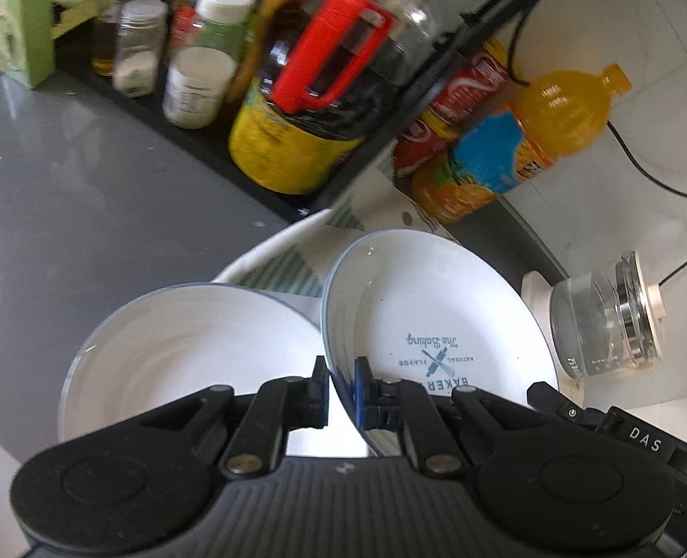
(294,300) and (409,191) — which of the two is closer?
(294,300)

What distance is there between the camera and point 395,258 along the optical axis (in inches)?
8.23

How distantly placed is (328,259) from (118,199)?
0.629ft

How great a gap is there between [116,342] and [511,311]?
26.5 cm

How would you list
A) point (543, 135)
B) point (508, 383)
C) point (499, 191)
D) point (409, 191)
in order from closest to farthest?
point (508, 383) → point (543, 135) → point (499, 191) → point (409, 191)

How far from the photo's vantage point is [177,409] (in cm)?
7.7

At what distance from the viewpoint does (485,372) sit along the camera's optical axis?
20.3cm

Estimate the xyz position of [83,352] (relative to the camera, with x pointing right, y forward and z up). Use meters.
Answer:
(-0.155, 0.155, -0.043)

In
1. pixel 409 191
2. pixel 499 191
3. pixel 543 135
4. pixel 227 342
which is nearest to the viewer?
pixel 227 342

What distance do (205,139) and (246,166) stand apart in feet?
0.19

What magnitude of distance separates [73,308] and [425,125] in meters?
0.35

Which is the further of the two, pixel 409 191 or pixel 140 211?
pixel 409 191

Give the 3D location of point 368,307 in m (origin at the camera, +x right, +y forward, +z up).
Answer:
(0.014, 0.194, -0.016)

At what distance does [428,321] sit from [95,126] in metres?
0.33

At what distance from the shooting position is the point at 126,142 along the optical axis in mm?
240

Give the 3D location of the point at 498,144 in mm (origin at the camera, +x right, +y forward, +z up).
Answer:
(147, 283, 129)

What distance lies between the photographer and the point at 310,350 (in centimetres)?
23.1

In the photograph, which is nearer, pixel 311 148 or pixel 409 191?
pixel 311 148

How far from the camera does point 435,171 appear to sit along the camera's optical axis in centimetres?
35.3

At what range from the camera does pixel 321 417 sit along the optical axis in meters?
0.10

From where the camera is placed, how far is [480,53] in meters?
0.24

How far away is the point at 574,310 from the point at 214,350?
0.40 meters

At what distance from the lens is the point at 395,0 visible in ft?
0.46
